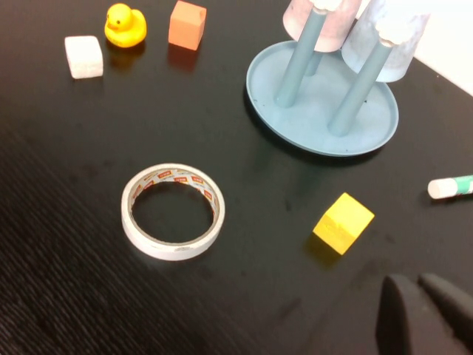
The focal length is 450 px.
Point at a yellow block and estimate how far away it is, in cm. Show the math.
Location: (347, 218)
Endpoints: (327, 243), (359, 202)
Size in pixels = √((359 − 327)² + (243 − 202)²) = 52 px
True size ≈ 4.4 cm
Depth = focal length × true size / size in pixels = 450 × 4.4 / 52 = 38.1 cm
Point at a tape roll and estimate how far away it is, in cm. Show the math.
Location: (163, 173)
Endpoints: (121, 211), (225, 211)
Size in pixels = 225 − 121 = 104 px
True size ≈ 8.0 cm
Depth = focal length × true size / size in pixels = 450 × 8.0 / 104 = 34.6 cm
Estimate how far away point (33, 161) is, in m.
0.37
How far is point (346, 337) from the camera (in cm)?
34.5
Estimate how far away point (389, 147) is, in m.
0.47
